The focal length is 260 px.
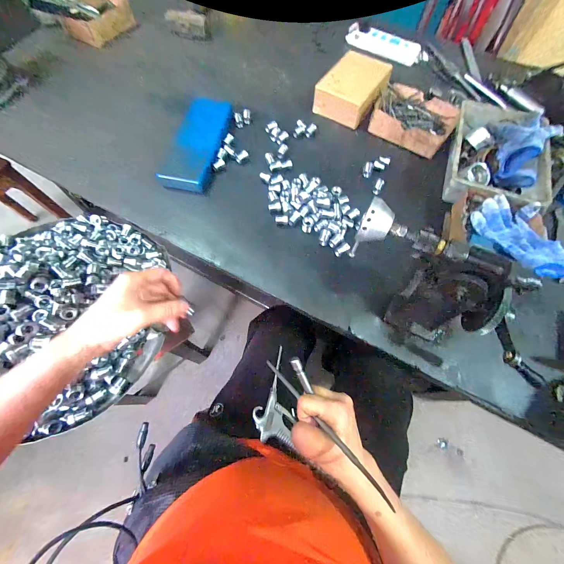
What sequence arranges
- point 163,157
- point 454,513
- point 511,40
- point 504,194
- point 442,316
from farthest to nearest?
point 511,40 > point 454,513 > point 163,157 > point 504,194 > point 442,316

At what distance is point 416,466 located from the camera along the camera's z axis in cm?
96.0

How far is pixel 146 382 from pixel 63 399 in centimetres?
49.0

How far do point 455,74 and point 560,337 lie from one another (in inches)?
28.25

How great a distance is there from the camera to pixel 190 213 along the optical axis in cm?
51.5

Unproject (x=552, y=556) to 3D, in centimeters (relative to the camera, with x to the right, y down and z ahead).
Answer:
(84.9, 86.2, 81.4)

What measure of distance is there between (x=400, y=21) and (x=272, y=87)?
438 millimetres

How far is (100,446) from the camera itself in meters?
0.688

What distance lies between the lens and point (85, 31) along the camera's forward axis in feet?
2.267

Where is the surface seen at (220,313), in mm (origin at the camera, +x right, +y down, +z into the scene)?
(-241, 122, 1015)

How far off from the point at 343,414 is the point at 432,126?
0.641 metres

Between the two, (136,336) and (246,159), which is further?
(246,159)

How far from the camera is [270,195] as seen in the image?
0.508 meters

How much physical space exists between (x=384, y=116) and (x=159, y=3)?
2.418 feet

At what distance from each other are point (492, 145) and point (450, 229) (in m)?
0.189

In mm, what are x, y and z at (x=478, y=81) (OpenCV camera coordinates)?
(530, -539, 699)

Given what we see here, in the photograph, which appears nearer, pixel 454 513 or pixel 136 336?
pixel 136 336

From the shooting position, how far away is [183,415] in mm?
868

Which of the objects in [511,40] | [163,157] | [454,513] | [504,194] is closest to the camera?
[504,194]

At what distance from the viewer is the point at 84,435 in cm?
67.8

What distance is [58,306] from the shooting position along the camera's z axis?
0.389 metres

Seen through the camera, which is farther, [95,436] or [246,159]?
[95,436]

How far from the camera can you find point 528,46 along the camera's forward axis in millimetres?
1377
